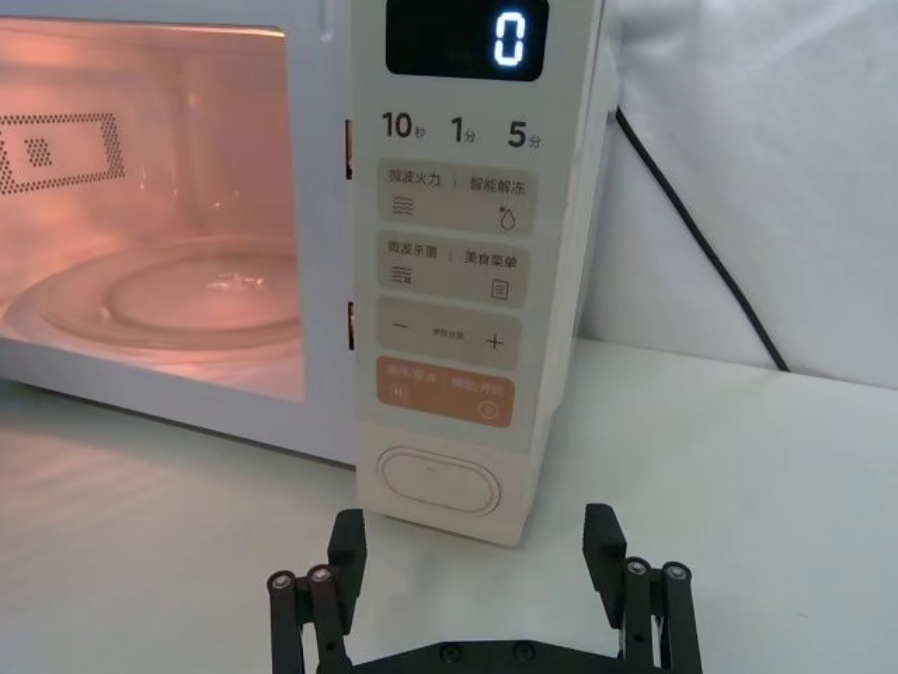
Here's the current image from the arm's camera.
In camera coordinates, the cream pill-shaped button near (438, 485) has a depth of 25.2 cm.
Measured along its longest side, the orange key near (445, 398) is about 5.9 cm.
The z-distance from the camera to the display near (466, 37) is 17.6 cm.
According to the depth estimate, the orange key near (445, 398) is 23.1 cm from the camera.
